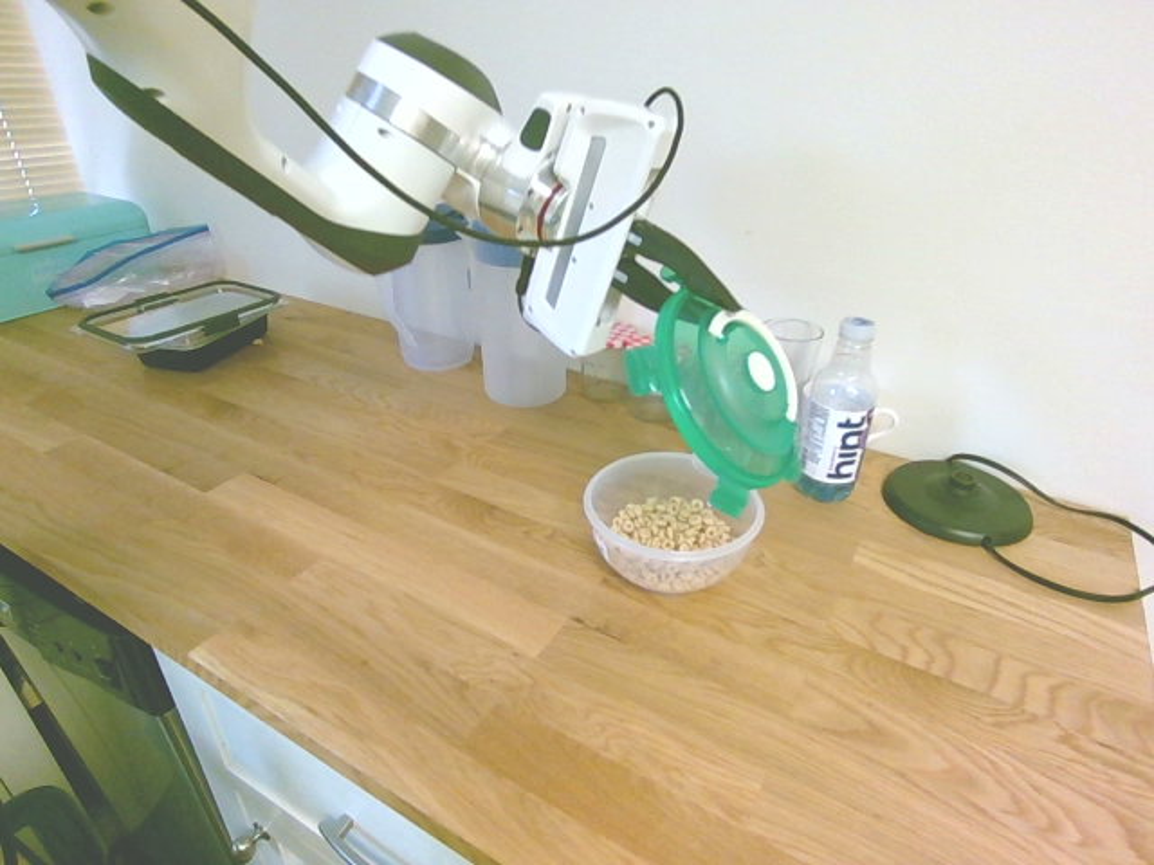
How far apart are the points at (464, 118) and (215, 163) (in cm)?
18.4
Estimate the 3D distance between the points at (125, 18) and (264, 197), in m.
0.127
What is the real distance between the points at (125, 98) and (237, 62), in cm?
5.8
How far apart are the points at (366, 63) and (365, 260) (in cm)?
13.4
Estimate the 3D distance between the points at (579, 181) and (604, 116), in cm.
5.2
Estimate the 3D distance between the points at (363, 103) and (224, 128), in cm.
12.9
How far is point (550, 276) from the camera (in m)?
0.574
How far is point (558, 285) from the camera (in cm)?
57.2
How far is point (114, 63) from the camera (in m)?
0.340
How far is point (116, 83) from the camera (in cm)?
34.8
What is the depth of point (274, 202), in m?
0.442
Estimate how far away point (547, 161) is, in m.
0.527
